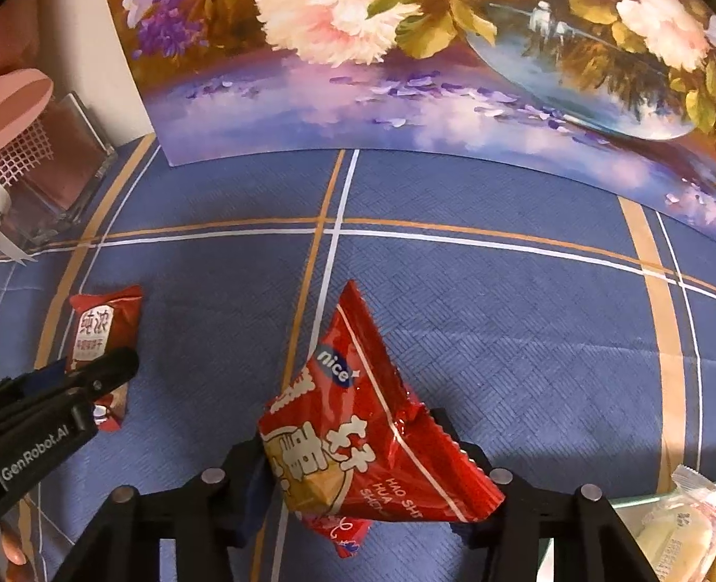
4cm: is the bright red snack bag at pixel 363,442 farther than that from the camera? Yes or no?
yes
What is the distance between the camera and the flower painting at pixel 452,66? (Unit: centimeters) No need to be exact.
about 14cm
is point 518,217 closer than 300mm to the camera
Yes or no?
yes
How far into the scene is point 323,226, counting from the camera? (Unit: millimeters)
about 171mm
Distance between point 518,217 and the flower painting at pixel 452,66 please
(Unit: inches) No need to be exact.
about 4in
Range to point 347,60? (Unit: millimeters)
about 149mm
